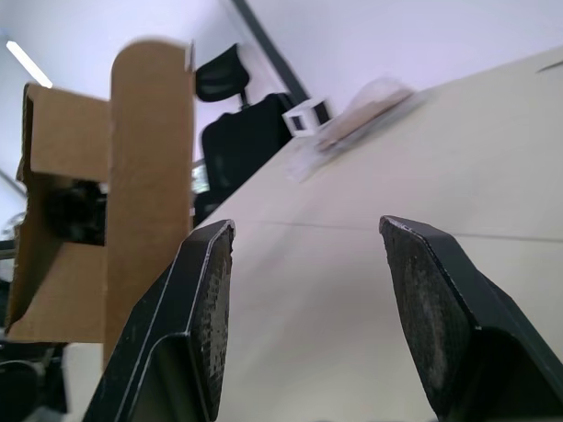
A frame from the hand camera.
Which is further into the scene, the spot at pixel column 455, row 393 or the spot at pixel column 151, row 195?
The spot at pixel column 151, row 195 is deeper.

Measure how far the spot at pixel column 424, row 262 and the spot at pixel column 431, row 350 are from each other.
About 1.7 cm, straight-line.

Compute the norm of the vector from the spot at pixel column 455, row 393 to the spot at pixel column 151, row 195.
Around 7.8 cm, point to point.

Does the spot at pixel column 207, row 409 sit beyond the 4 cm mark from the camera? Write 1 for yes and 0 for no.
1

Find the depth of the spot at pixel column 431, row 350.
Depth: 7.1 cm.

